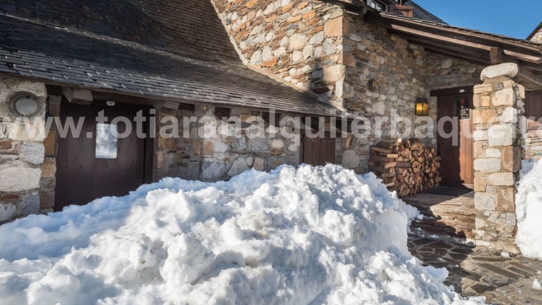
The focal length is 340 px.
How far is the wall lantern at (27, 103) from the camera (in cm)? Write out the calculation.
Endpoints: (9, 104), (41, 104)
Actual size ≈ 35.9 cm
Apparent size = 41 - 9 = 32 px
Depth = focal length · actual size / apparent size = 340 · 35.9 / 32 = 381.4 cm
